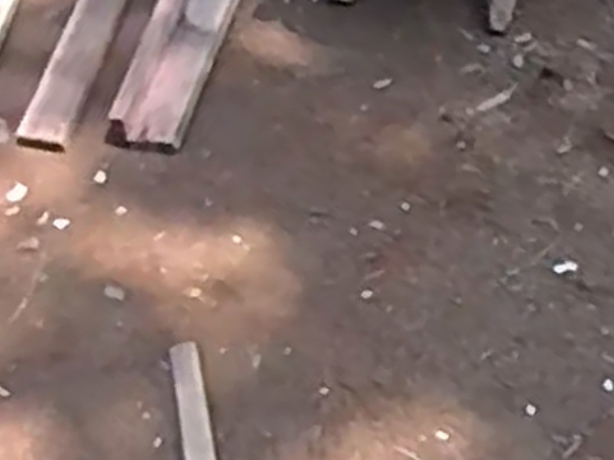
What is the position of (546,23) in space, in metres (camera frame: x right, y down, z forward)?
(0.492, -0.423, 2.221)

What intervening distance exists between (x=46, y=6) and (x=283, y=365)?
100.6 cm

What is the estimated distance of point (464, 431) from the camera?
166.6 centimetres

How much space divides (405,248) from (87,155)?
2.114 feet

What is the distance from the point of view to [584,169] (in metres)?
1.981

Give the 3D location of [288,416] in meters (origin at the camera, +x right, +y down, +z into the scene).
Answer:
(-0.030, 0.299, 1.723)

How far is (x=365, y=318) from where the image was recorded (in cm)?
181.1

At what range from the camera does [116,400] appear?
1.757 m

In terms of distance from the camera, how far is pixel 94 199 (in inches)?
80.01

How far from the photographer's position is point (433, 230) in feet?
6.273

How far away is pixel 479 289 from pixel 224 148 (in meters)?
0.579

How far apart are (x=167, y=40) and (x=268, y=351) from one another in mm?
722

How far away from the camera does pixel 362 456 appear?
65.40 inches

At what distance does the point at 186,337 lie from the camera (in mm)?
1811

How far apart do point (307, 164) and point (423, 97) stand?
11.03 inches

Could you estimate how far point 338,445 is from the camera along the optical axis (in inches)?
66.15

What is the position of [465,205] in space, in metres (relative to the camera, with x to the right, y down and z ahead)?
(0.286, -0.043, 1.941)

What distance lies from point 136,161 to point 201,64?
0.243 meters
